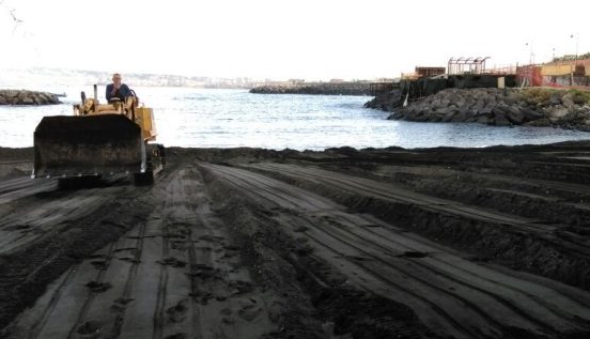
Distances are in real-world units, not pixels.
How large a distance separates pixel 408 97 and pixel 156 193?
59.0 m

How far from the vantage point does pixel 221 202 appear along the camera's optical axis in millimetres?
11974

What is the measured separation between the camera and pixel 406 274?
6801 millimetres

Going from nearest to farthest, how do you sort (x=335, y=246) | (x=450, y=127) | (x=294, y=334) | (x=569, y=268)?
1. (x=294, y=334)
2. (x=569, y=268)
3. (x=335, y=246)
4. (x=450, y=127)

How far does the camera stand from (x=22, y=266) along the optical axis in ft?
23.8

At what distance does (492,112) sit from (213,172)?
34.1 meters

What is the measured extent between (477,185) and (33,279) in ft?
29.7

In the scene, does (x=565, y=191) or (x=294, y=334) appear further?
(x=565, y=191)

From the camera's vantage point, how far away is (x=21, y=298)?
6112 millimetres

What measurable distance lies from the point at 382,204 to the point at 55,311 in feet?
21.3

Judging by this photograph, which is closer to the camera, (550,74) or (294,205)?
(294,205)

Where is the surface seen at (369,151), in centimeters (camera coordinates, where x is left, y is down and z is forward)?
(-295, -72, 2440)

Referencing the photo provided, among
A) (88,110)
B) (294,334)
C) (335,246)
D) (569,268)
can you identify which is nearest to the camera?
(294,334)

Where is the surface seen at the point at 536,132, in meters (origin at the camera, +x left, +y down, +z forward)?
(-15.04, -2.33, 38.16)

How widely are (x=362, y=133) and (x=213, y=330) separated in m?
36.5

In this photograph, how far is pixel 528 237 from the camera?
7956mm

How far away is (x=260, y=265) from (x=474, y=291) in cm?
247

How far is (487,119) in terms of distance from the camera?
45.7 m

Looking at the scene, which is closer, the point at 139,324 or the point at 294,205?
the point at 139,324

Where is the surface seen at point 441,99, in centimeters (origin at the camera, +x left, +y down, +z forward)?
(-1301, -614, 5444)

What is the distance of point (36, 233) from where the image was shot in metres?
9.09

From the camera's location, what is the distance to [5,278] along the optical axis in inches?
266

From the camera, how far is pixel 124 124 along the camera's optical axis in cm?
1351
